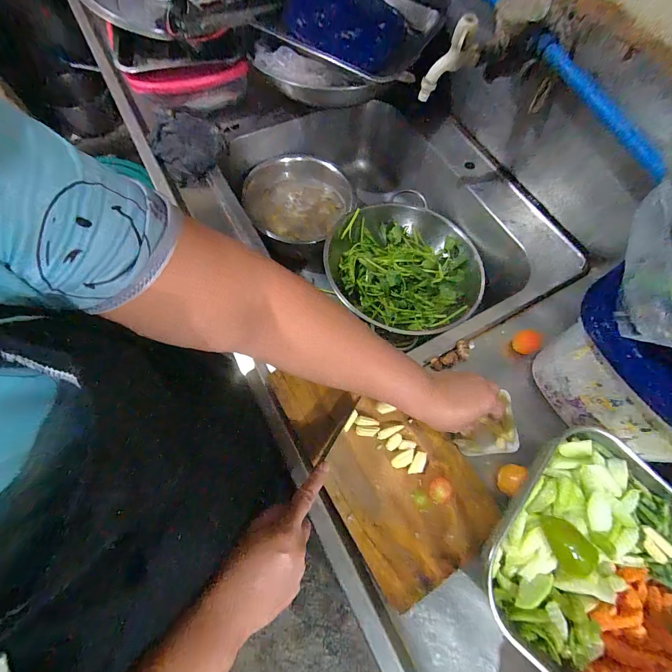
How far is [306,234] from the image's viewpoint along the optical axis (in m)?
0.736

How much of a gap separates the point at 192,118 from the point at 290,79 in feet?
0.702

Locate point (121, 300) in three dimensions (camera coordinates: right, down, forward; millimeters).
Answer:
(-140, -23, 215)

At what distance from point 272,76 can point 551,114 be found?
0.502 m

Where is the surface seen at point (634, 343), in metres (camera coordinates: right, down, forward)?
(0.306, 0.007, 0.338)

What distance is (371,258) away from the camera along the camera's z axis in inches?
27.52

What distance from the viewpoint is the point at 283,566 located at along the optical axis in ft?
1.035

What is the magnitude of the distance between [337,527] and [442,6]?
3.050 feet

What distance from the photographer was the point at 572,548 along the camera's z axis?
37.1 centimetres

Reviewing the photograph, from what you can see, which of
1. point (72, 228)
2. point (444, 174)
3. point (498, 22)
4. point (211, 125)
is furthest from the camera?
point (444, 174)

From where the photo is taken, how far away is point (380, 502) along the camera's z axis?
429mm

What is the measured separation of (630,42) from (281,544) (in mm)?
771

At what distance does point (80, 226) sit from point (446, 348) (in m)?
0.491

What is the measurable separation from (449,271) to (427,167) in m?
0.257

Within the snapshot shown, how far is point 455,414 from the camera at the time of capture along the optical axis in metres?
0.394

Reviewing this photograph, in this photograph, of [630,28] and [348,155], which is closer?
[630,28]

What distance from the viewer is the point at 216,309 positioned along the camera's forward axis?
28.5 centimetres

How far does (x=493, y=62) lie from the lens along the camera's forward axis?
536mm

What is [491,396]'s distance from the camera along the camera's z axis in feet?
1.304

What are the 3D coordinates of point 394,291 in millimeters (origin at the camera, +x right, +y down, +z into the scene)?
(123, -93, 691)

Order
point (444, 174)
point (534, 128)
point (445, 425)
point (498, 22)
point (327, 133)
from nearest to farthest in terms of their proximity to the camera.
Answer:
point (445, 425) < point (498, 22) < point (534, 128) < point (444, 174) < point (327, 133)

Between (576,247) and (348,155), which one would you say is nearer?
(576,247)
